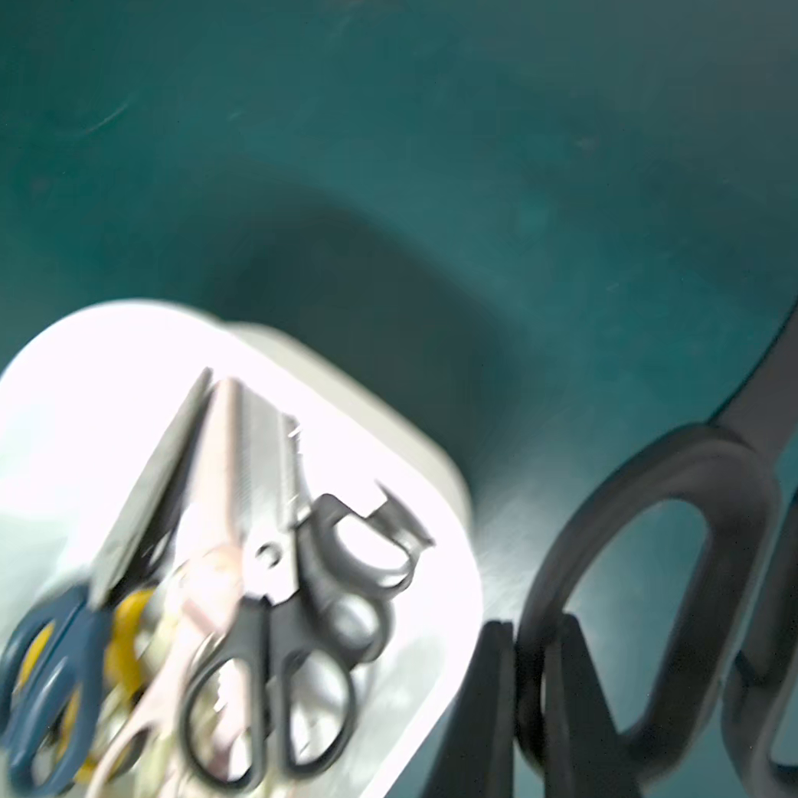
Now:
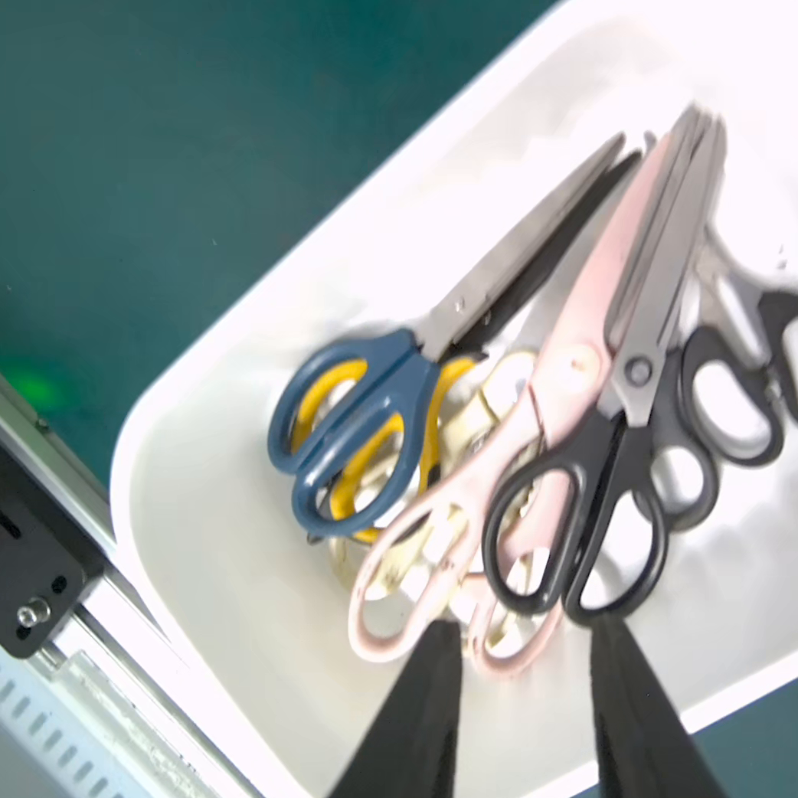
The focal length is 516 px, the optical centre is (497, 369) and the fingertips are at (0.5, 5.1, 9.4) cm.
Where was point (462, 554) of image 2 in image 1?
[174, 764]
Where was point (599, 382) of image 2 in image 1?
[240, 575]
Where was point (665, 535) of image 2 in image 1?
[353, 674]
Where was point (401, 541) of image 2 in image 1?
[118, 775]
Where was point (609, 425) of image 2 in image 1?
[258, 608]
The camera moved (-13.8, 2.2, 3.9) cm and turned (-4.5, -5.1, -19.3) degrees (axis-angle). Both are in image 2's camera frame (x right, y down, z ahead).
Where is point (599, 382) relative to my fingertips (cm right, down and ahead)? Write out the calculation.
In image 1: (240, 575)
Lens distortion: small
Without the rotation = (240, 575) rotated by (4.5, 5.1, 19.3) degrees = (256, 440)
Shift in x = 256 - 599 = -343 px
Pixels from centre = 256 - 497 = -241 px
Depth = (focal length * move right - pixels from centre * move ahead) / shift = (516 * (-13.8) - (-241) * 3.9) / (-343) = (-7120.8 - (-939.9)) / (-343) = -6180.9 / (-343) = 18.0 cm
Right of the camera = (x - centre x) * depth / focal length = (599 - 497) * 18.0 / 516 = 3.6 cm
Down from the camera = (y - centre y) * depth / focal length = (382 - 369) * 18.0 / 516 = 0.5 cm
Offset = (right, down, depth) - fingertips = (3.6, 0.5, 18.0) - (0.5, 5.1, 9.4) = (3.1, -4.6, 8.6) cm
Between the fingers? no
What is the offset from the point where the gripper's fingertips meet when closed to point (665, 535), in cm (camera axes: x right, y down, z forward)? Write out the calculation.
In image 1: (353, 674)
Lens distortion: small
Without the rotation = (353, 674) rotated by (4.5, 5.1, 19.3) degrees = (325, 563)
Shift in x = 325 - 665 = -340 px
Pixels from centre = 325 - 497 = -172 px
Depth = (focal length * move right - pixels from centre * move ahead) / shift = (516 * (-13.8) - (-172) * 3.9) / (-340) = (-7120.8 - (-670.8)) / (-340) = -6450 / (-340) = 19.0 cm
Right of the camera ~ 6.2 cm
Down from the camera ~ 5.7 cm
Offset = (right, down, depth) - fingertips = (6.2, 5.7, 19.0) - (0.5, 5.1, 9.4) = (5.7, 0.6, 9.6) cm
Between the fingers? no
